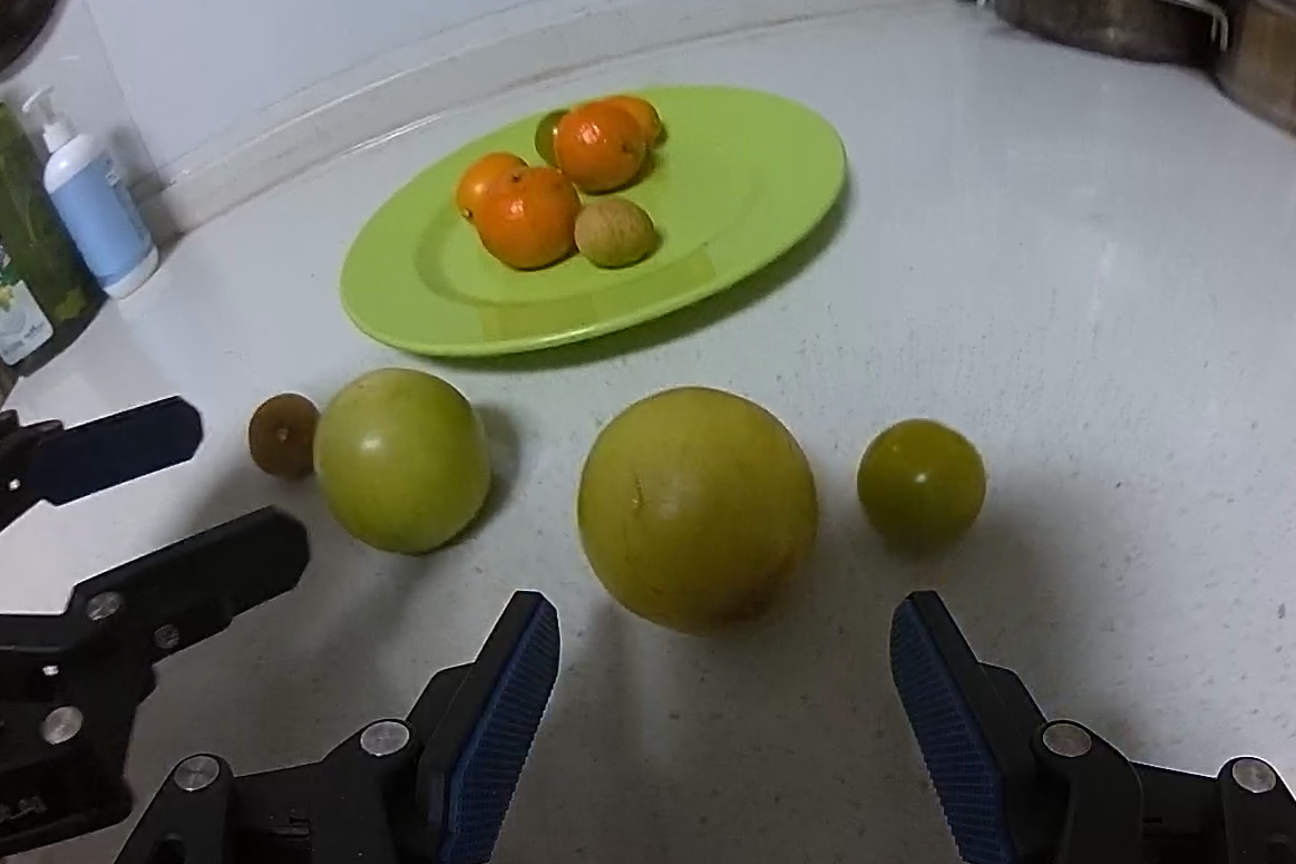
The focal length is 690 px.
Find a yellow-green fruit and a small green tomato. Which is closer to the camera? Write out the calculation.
Yellow-green fruit: pixel (699, 508), depth ≈ 12.1 cm
Small green tomato: pixel (922, 485), depth ≈ 14.2 cm
Depths: 12.1 < 14.2
Closer: yellow-green fruit
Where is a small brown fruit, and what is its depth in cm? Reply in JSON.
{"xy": [283, 436], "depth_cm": 19.1}
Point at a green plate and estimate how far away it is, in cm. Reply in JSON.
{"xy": [771, 174], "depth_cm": 26.9}
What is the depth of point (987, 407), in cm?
18.3
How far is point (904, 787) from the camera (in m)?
0.118
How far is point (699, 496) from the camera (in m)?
0.122
